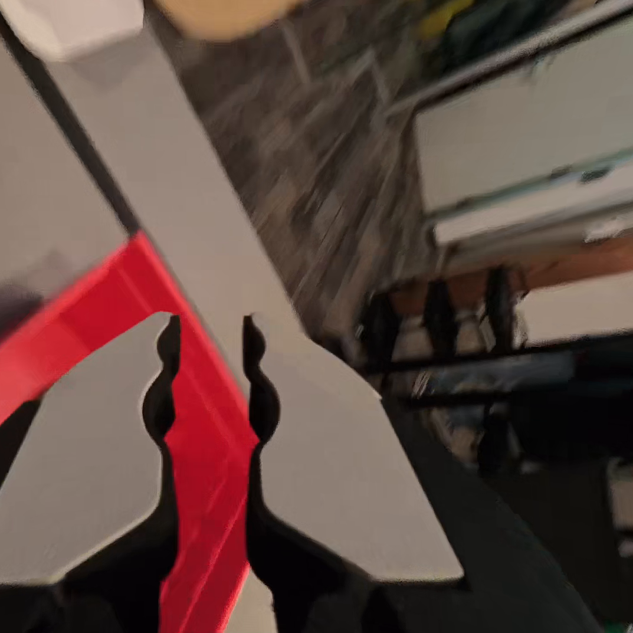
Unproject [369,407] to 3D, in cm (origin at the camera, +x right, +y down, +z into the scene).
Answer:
(0.9, 1.9, 9.7)

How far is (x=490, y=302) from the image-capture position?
2336mm

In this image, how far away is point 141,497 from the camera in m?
0.07

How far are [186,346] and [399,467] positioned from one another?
0.24 meters

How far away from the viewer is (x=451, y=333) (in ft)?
8.54

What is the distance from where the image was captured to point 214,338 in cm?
47.2

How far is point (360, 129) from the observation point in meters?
3.27

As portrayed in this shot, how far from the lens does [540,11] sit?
4560mm

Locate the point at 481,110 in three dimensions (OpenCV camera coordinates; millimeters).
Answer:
(1232, -1600, 4251)

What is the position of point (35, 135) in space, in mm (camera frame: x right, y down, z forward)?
(-207, -133, 325)

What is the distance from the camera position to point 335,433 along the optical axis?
0.09 metres

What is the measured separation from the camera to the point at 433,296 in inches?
100.00

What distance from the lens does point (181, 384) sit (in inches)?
12.71
